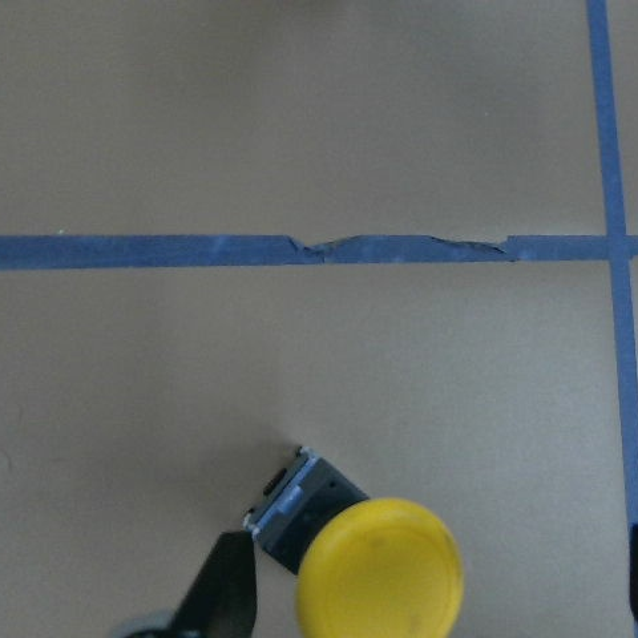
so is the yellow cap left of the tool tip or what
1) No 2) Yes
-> 2)
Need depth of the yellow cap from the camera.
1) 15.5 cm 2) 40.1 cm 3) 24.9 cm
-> 1)
